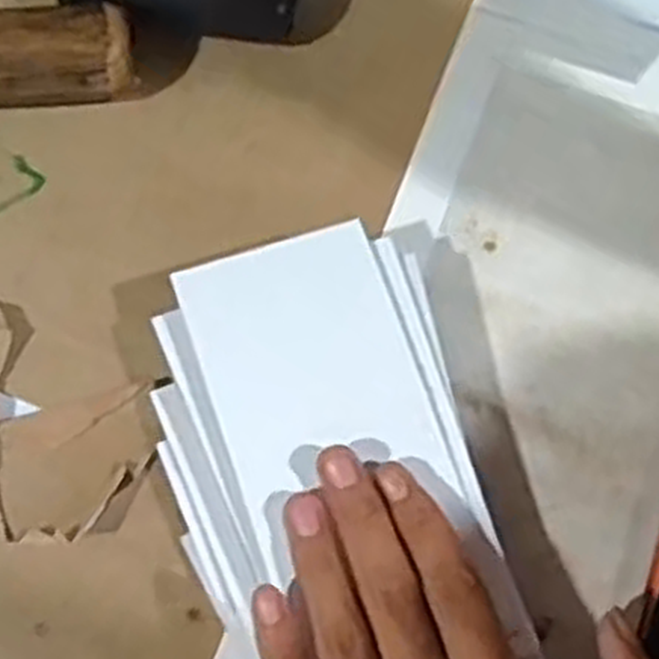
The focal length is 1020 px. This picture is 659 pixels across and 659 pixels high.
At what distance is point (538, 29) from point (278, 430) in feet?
0.748

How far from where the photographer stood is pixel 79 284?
41.8cm

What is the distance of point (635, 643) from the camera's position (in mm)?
355

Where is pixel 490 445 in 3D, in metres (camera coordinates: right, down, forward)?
(0.063, 0.046, 0.404)

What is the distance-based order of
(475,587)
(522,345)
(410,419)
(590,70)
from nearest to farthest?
(475,587) < (410,419) < (522,345) < (590,70)

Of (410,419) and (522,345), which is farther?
(522,345)

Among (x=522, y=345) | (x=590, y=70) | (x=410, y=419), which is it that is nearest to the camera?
(x=410, y=419)

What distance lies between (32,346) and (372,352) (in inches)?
5.40

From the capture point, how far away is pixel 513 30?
476 millimetres

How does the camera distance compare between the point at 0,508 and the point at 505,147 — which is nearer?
the point at 0,508

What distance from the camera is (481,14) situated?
18.90 inches

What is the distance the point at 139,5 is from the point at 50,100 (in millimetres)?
57

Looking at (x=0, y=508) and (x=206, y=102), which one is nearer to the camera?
(x=0, y=508)

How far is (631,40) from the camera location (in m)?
0.470

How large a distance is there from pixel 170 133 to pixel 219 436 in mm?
148

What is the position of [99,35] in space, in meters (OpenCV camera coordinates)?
(-0.096, -0.121, 0.429)

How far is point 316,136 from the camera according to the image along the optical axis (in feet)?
1.466

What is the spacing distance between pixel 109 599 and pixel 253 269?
0.135 metres

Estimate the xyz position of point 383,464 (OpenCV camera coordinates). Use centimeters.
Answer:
(1.9, 4.9, 36.3)

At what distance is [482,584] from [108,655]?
139mm

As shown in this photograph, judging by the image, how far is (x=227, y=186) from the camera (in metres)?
0.437

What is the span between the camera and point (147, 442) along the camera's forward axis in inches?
15.48

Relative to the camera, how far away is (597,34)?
1.554 feet
